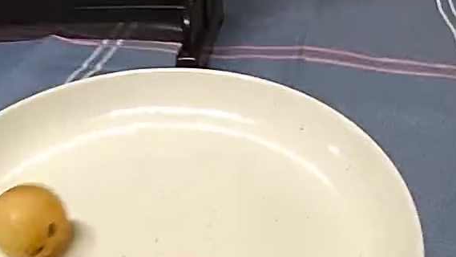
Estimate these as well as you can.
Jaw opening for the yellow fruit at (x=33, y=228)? About 41 mm.
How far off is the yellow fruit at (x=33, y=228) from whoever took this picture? About 221 mm.
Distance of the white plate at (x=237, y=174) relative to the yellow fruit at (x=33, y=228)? About 115 mm.
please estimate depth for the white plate About 270 mm.
